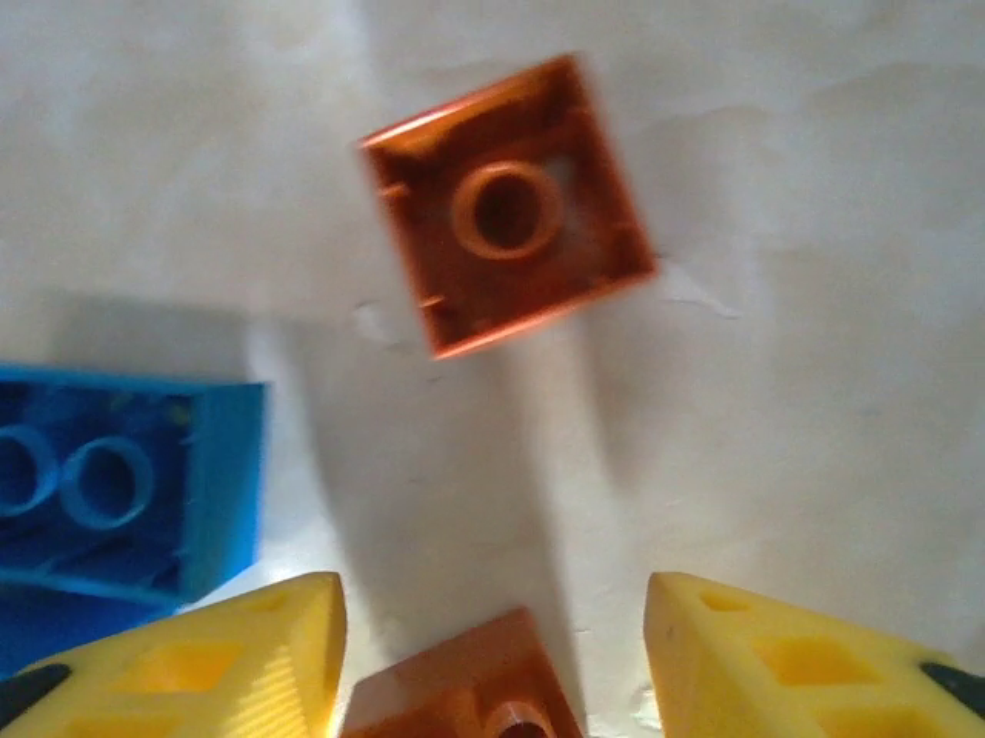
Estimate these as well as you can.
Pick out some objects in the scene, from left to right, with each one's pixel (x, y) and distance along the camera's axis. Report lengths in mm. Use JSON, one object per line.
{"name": "blue toy brick", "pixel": [36, 623], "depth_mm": 94}
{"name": "blue toy brick", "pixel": [139, 491], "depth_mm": 89}
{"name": "orange toy brick", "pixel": [496, 678], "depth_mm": 88}
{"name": "orange toy brick", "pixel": [508, 206], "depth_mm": 95}

